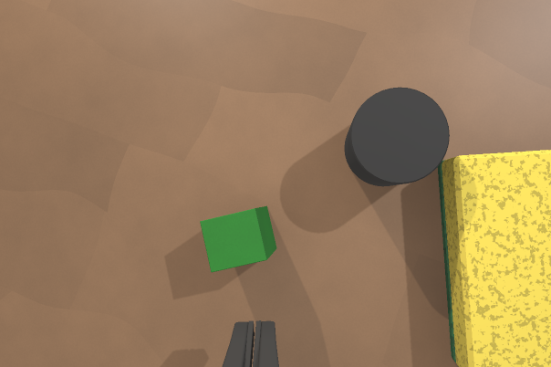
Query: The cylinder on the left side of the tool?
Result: no
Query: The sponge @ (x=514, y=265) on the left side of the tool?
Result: no
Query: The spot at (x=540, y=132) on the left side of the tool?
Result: no
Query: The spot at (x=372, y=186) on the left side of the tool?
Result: no
